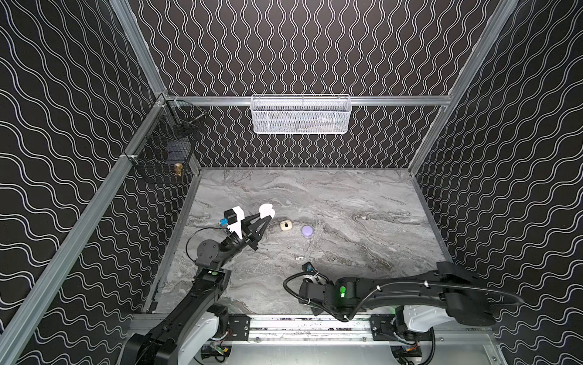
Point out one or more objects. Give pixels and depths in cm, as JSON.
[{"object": "black wire basket", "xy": [161, 152], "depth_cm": 95.2}, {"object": "small brass object", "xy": [178, 166], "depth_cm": 83.1}, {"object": "white wire mesh basket", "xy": [271, 114], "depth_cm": 103.9}]
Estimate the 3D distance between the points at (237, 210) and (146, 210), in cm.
46.1
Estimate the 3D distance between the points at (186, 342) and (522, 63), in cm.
117.5
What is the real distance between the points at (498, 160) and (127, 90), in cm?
122.8
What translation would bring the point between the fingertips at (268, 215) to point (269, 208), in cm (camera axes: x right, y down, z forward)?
0.2, -2.3, -0.4
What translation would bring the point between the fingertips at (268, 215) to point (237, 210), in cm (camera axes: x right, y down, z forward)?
-7.5, -2.2, -8.8
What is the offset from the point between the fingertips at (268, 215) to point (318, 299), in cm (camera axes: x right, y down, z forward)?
14.0, 20.1, -12.5
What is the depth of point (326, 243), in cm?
95.9
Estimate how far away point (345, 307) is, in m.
0.552
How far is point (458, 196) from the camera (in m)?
0.908
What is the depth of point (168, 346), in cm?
42.0
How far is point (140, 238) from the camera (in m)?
0.815
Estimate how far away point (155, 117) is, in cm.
84.7
